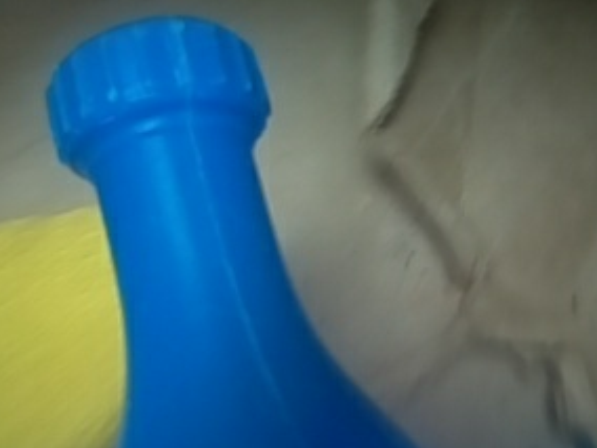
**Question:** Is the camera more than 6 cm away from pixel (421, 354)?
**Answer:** yes

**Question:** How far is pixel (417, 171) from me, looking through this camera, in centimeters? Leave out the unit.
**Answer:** 10.4

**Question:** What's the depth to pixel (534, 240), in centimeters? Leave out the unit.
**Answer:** 10.5

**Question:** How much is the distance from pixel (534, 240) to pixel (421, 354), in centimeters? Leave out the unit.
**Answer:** 2.4

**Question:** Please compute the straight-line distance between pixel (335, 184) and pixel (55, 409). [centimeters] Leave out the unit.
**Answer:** 5.0

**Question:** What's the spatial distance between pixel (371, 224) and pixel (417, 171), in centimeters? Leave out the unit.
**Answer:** 1.0

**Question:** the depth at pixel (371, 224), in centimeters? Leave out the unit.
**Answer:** 10.4

